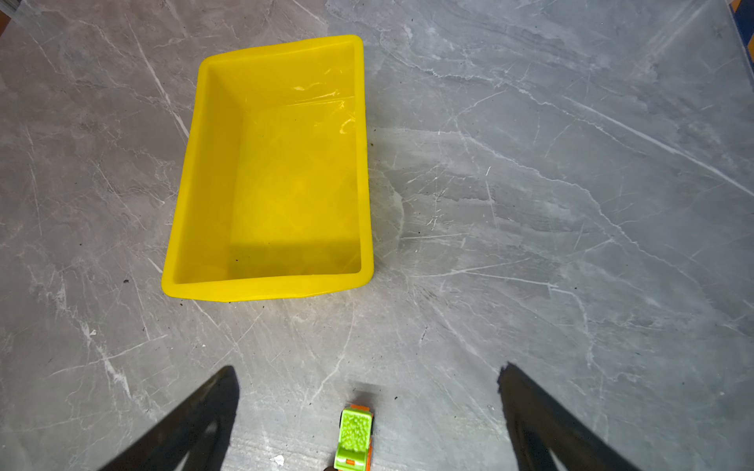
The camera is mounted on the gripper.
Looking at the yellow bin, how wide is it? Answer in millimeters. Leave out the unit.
174
